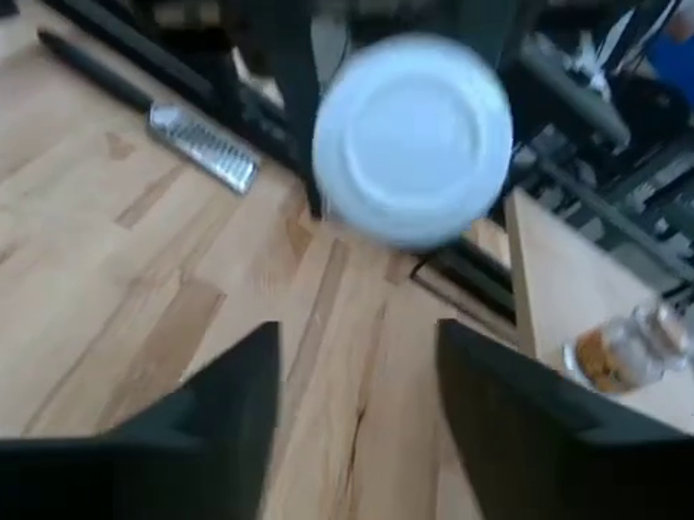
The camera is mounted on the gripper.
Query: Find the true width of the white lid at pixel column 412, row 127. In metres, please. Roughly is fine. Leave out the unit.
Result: 0.05
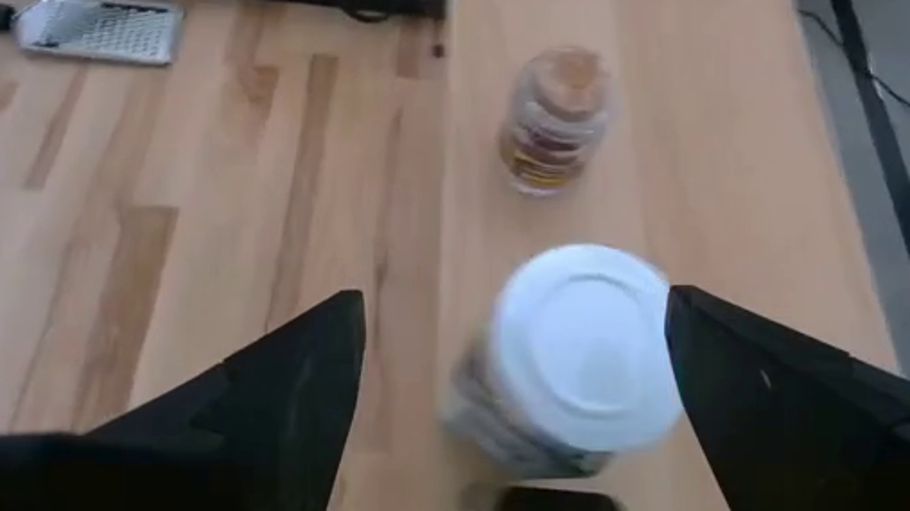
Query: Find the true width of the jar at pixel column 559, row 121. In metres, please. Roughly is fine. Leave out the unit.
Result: 0.04
